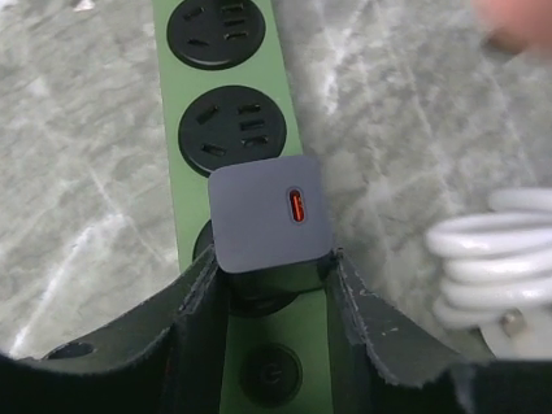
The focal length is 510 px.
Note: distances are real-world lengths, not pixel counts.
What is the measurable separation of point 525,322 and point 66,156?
17.9 cm

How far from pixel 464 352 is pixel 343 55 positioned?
0.426 ft

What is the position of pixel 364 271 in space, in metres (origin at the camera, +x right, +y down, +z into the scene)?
(0.032, 0.024, 0.184)

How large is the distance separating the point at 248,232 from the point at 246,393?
0.166ft

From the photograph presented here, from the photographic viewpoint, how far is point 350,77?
0.214 metres

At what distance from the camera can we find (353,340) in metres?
0.082

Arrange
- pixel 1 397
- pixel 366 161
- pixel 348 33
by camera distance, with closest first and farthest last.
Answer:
pixel 1 397, pixel 366 161, pixel 348 33

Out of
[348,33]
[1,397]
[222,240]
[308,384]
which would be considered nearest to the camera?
[1,397]

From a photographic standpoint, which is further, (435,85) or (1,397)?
(435,85)

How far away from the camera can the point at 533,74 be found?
0.209 metres

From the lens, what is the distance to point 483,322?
14.6 centimetres

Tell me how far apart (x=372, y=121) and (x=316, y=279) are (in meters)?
0.092

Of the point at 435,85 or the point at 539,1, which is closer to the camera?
the point at 539,1

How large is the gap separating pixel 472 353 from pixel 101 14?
212mm

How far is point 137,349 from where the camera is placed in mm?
77

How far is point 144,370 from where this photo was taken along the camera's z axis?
6.7cm

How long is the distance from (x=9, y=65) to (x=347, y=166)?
0.155 meters

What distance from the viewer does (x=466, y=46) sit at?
21.6 cm

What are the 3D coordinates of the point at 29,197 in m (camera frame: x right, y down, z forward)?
(-0.097, -0.004, 0.204)

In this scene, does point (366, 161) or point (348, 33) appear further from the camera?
point (348, 33)

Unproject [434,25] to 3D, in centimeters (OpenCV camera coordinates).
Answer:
(7.1, -8.1, 22.1)

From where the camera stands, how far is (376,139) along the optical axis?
203mm

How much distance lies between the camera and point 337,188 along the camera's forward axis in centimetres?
19.6
